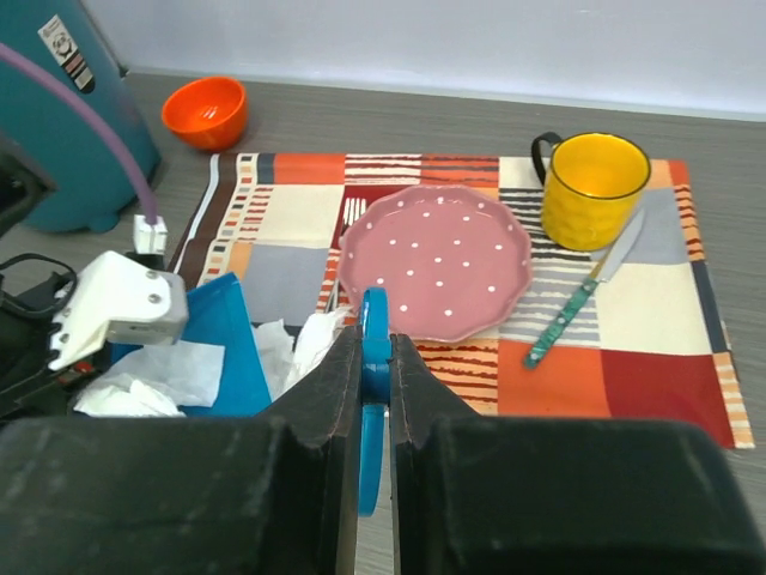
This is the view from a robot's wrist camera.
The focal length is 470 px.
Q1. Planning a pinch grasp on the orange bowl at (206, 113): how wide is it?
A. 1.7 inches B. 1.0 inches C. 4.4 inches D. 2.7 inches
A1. C

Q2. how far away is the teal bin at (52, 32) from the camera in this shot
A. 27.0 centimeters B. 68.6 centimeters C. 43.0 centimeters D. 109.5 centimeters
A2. C

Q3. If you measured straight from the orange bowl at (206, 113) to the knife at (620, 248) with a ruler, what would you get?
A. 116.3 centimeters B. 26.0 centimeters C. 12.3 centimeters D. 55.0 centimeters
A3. D

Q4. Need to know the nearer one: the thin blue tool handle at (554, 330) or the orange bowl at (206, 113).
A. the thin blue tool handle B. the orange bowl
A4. A

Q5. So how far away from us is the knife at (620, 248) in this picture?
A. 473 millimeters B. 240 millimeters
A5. A

